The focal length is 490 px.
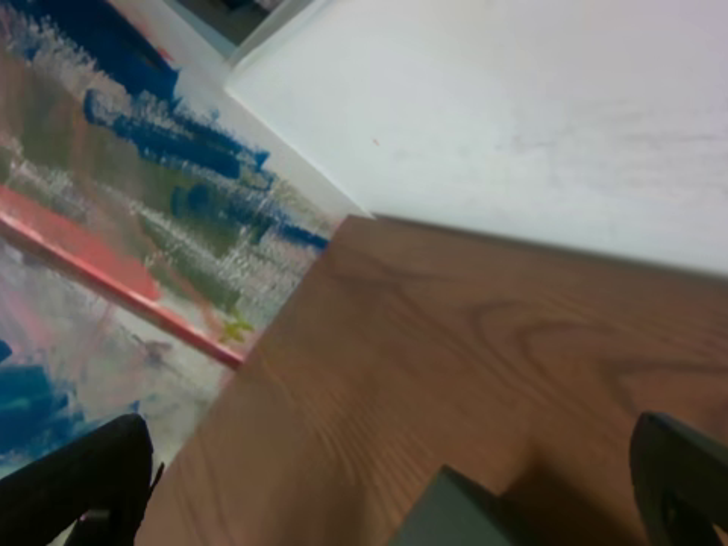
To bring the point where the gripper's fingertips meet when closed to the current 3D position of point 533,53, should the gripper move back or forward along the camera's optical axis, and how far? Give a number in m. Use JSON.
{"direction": "forward", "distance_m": 0.270}

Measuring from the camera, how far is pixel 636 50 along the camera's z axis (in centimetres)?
30.4

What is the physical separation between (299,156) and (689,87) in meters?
0.824

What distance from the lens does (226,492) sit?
79.0 cm

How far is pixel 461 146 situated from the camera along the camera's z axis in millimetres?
556

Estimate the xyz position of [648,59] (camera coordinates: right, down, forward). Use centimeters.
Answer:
(18.1, -13.6, 30.3)

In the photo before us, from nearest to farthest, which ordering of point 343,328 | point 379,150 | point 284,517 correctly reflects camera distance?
point 284,517
point 379,150
point 343,328

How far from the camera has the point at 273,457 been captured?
0.749m

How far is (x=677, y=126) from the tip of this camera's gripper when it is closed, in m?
0.346

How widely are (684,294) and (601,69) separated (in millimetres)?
221

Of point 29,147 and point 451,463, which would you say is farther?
point 29,147

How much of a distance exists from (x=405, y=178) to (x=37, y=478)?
28.07 inches

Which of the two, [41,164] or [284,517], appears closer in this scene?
[284,517]

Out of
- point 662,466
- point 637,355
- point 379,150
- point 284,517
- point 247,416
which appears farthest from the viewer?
point 247,416

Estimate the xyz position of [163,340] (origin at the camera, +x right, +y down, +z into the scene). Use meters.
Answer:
(-0.399, 0.135, 0.995)

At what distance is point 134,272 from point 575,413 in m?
0.817

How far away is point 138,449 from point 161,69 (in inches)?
37.58

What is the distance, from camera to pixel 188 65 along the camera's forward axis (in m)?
0.917

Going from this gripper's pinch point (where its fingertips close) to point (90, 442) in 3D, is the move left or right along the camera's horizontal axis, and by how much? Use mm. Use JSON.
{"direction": "left", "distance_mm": 48}

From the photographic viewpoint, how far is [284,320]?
39.76 inches

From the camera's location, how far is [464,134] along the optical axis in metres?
0.528

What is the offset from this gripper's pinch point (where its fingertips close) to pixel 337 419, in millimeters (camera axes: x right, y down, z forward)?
(-40, 170, 594)

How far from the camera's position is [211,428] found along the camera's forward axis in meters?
0.966

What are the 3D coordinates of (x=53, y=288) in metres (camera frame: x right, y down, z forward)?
(-0.553, 0.028, 0.896)

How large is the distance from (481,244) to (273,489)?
0.452 m

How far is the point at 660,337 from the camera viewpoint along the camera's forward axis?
416 millimetres

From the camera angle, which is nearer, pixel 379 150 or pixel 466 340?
pixel 466 340
